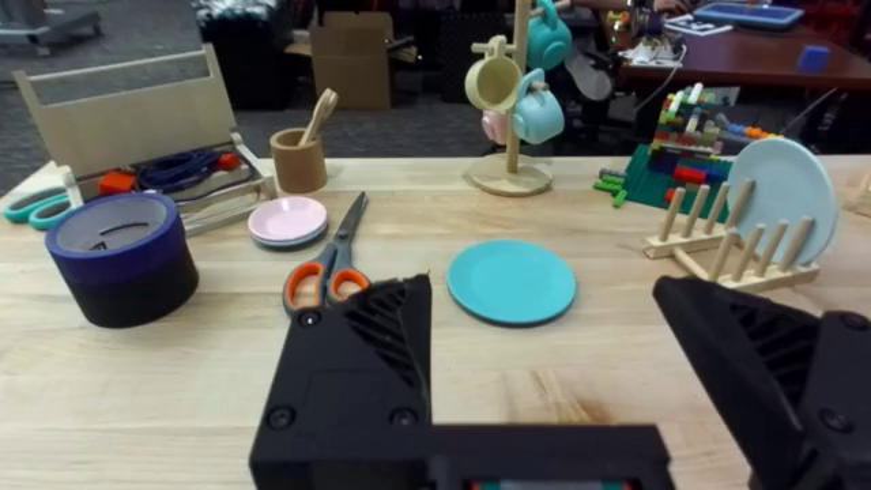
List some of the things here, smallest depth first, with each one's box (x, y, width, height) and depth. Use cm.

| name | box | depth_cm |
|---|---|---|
| blue tape roll | [46, 193, 153, 134] | 37.9 |
| light blue plate | [727, 139, 110, 125] | 41.5 |
| light blue plate | [448, 240, 129, 85] | 45.0 |
| orange-handled scissors | [282, 192, 88, 124] | 45.8 |
| blue mug | [512, 68, 53, 76] | 51.2 |
| wooden tool box | [14, 45, 262, 190] | 51.3 |
| cream mug | [464, 35, 59, 77] | 51.4 |
| blue mug | [527, 0, 45, 71] | 51.6 |
| pink plate | [248, 196, 79, 45] | 52.2 |
| wooden mug tree | [844, 174, 27, 42] | 54.2 |
| colorful toy brick structure | [625, 83, 158, 125] | 56.8 |
| wooden cup | [269, 128, 58, 65] | 57.0 |
| wooden mug tree | [465, 0, 107, 196] | 60.7 |

